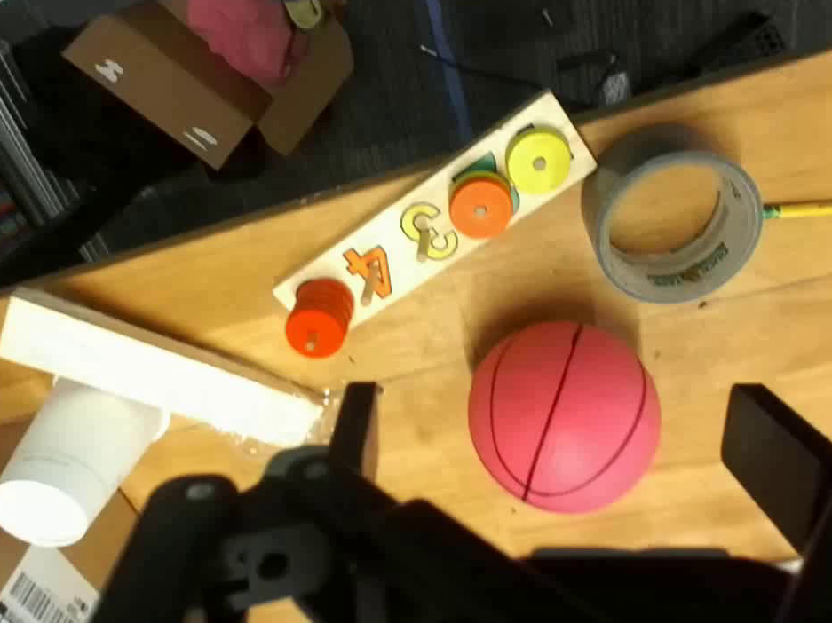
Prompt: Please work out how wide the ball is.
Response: 11.3 cm

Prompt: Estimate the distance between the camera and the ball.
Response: 36.3 cm

